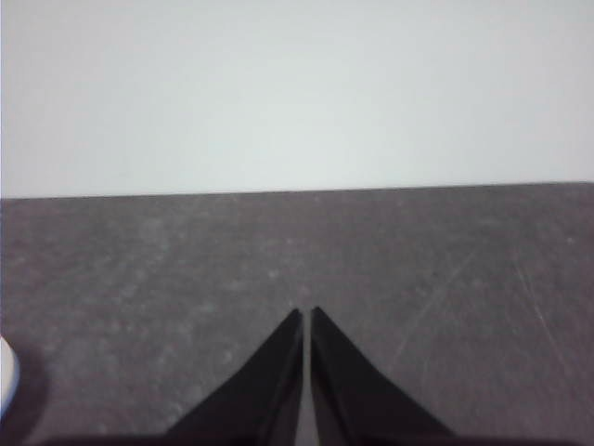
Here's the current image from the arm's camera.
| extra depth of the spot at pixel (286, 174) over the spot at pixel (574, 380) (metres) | 0.395 |
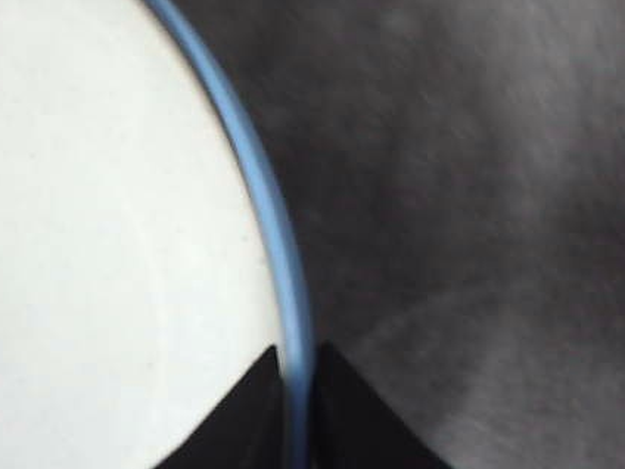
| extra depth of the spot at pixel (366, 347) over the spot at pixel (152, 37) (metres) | 0.030 |
